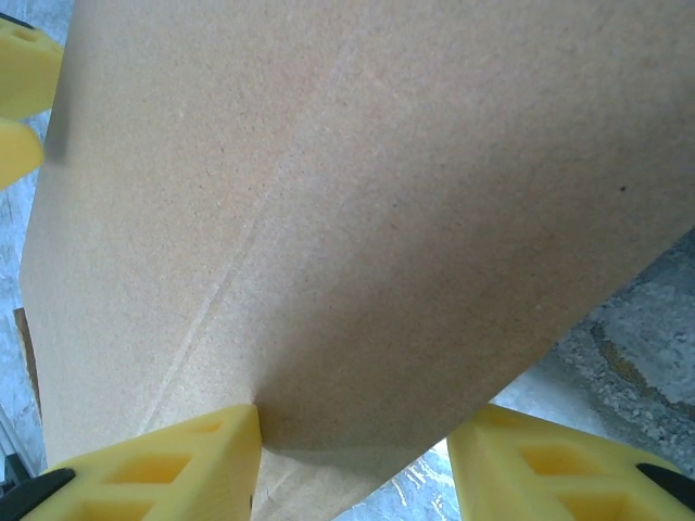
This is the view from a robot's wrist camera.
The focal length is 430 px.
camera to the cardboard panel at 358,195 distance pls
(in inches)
3.0 inches

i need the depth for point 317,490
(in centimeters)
9.1 centimeters

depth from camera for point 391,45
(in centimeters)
6.9 centimeters

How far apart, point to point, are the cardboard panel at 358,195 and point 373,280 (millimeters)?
15 millimeters

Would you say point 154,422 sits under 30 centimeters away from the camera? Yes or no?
yes

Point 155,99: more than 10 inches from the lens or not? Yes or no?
no

